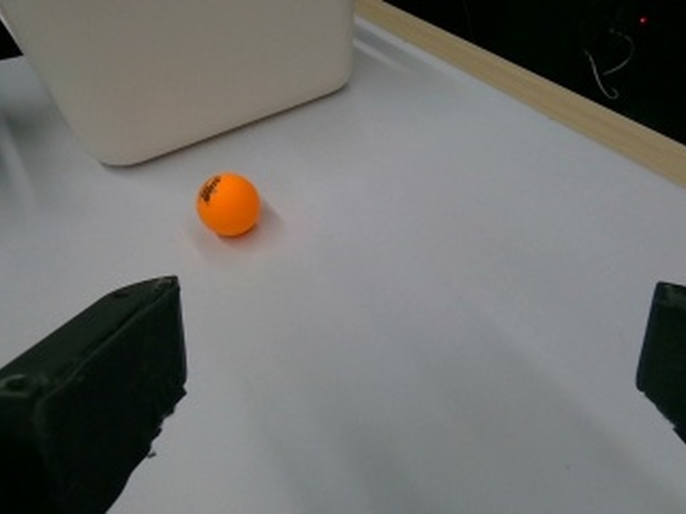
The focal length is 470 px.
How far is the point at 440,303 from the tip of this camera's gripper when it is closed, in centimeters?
16.8

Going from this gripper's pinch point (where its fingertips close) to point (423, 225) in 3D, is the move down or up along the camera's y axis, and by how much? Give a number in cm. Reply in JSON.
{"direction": "up", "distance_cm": 2.8}

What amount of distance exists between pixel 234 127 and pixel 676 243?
34.2 centimetres

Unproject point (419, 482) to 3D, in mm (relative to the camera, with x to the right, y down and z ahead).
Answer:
(34, 101, 206)

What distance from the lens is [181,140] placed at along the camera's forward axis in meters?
0.372

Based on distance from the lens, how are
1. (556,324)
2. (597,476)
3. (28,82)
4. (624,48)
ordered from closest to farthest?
(597,476)
(556,324)
(28,82)
(624,48)

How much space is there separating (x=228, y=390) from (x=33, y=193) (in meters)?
0.230

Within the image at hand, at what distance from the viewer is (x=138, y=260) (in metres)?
0.302

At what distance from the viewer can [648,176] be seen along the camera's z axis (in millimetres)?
348

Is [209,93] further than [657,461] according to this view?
Yes

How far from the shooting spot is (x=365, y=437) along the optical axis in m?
0.220

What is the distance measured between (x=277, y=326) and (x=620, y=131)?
354 millimetres

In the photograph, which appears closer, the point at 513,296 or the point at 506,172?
the point at 513,296

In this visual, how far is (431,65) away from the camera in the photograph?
0.476 m

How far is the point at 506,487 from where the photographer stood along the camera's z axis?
7.97 inches

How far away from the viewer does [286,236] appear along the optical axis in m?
0.314

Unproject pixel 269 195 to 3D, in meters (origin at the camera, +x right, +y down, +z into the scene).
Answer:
(-0.053, -0.044, 0.343)

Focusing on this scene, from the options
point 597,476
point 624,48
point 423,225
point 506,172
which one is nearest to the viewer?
point 597,476

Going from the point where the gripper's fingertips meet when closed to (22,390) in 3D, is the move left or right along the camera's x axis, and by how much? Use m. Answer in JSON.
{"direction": "left", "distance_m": 0.051}

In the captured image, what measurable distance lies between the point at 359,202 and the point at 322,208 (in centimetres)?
2.7

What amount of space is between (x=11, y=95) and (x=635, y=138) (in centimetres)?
57.2

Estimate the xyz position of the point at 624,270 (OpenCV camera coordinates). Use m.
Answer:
(0.178, 0.009, 0.284)

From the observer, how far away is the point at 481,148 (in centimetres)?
37.7

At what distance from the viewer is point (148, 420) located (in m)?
0.075

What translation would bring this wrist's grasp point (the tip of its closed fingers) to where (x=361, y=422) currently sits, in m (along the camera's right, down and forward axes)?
(-0.005, 0.074, 0.114)

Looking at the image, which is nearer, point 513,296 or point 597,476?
point 597,476

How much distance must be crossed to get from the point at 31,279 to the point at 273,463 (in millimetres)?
196
